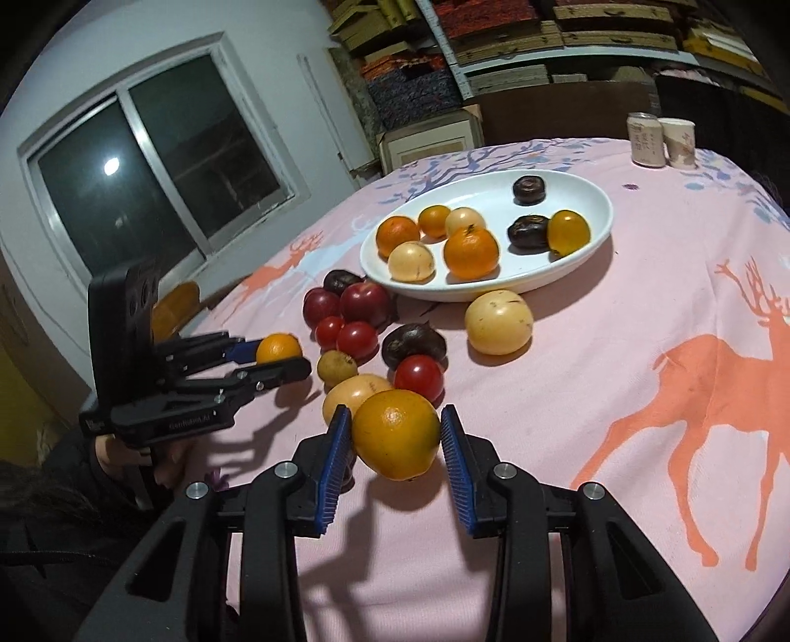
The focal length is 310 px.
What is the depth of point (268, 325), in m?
0.332
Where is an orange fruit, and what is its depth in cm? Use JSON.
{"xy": [473, 248], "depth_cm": 21.8}
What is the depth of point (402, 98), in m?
1.346
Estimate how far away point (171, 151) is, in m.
0.902
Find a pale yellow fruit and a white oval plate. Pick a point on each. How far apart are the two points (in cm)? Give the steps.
Pale yellow fruit: pixel (497, 319), depth ≈ 16.9 cm
White oval plate: pixel (487, 192), depth ≈ 35.0 cm
Difference in the image plane ≈ 18.5 cm
Depth difference = 35.0 - 16.9 = 18.1 cm
Total distance = √(difference in the image plane² + depth difference²) = √(18.5² + 18.1²) = 25.9 cm
